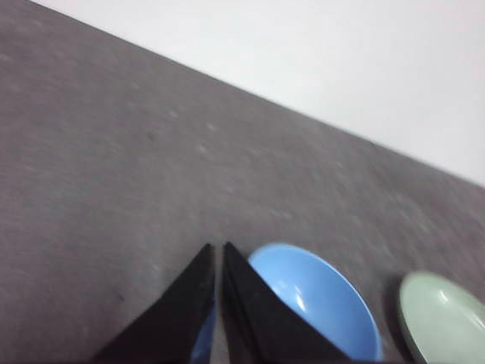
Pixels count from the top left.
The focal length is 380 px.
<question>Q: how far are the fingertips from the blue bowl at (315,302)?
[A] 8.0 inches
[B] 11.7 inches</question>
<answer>B</answer>
